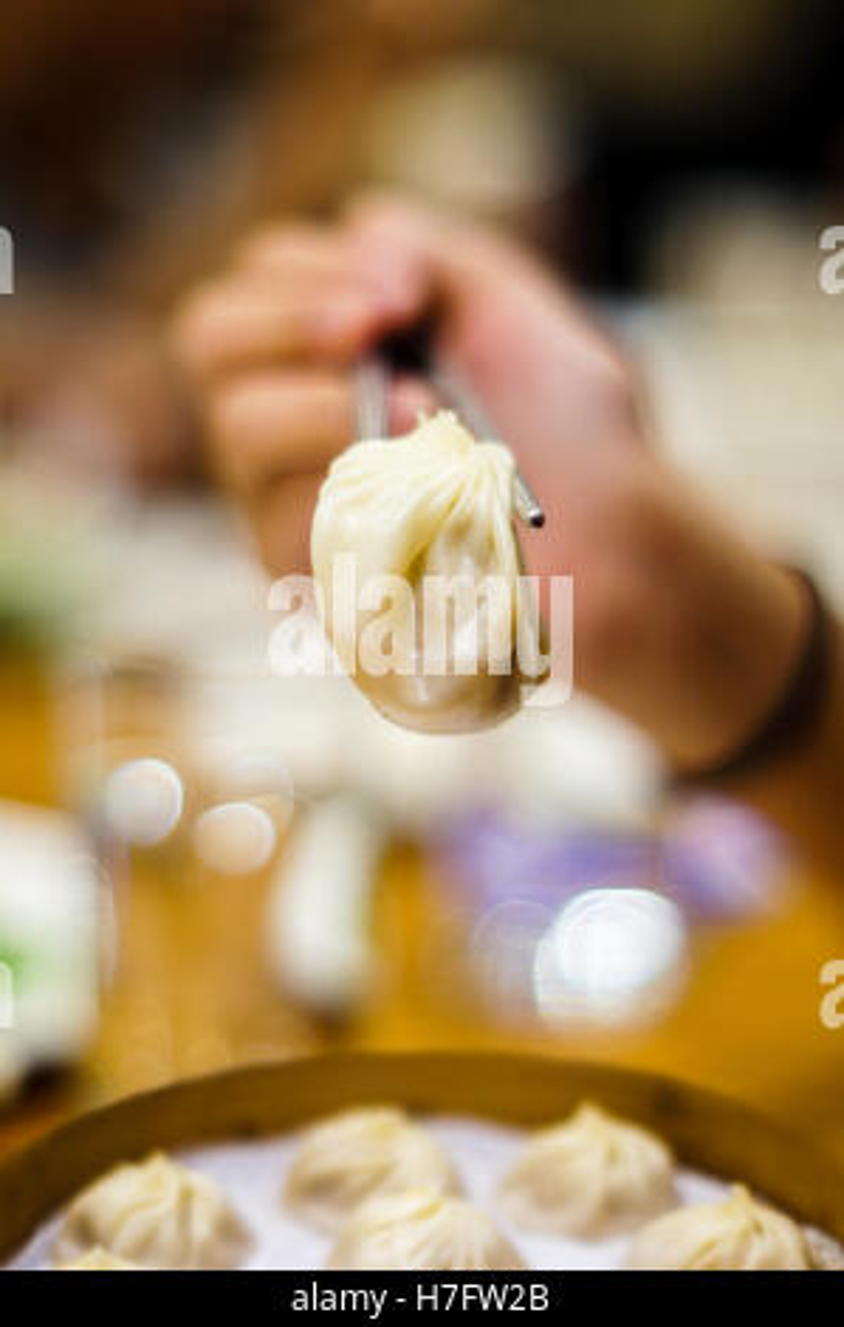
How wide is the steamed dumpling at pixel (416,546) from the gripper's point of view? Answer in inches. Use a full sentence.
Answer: The steamed dumpling at pixel (416,546) is roughly 1.4 in across.
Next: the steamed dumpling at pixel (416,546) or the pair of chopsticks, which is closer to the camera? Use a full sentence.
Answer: Out of the steamed dumpling at pixel (416,546) and the pair of chopsticks, closest to the camera is the steamed dumpling.
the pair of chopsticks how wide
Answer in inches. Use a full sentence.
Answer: Side to side, the width of the pair of chopsticks is about 0.9 in.
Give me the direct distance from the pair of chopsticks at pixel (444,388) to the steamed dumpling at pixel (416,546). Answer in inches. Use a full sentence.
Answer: The pair of chopsticks at pixel (444,388) and the steamed dumpling at pixel (416,546) sit about 3.2 in from each other.
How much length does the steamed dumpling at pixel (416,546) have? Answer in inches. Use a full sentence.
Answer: Measured end to end, the steamed dumpling at pixel (416,546) is approximately 2.1 in.
